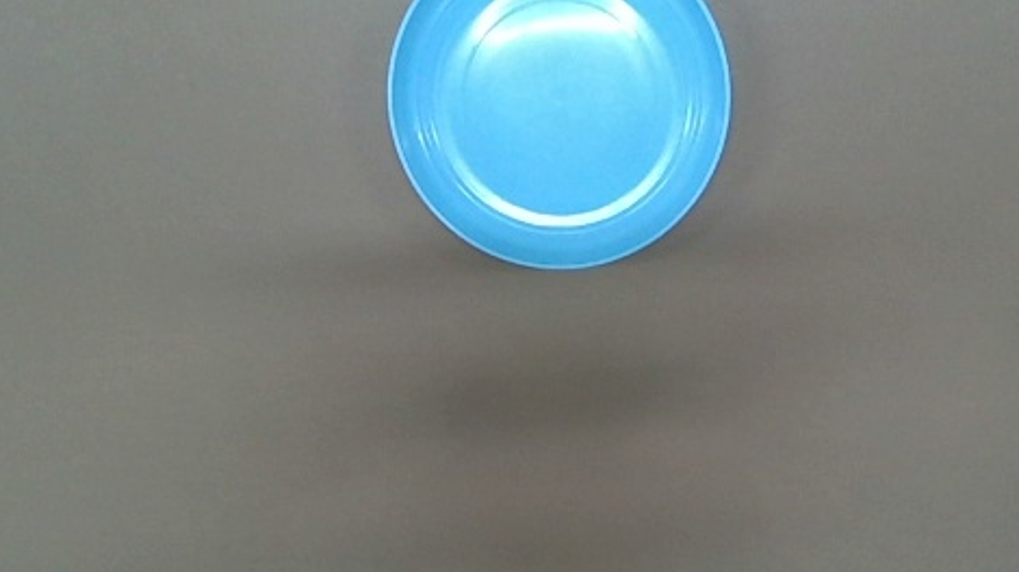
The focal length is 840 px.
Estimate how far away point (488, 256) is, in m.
0.531
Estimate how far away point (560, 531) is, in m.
0.585
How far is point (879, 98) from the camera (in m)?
0.510
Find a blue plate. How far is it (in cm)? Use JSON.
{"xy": [560, 85], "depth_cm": 49.9}
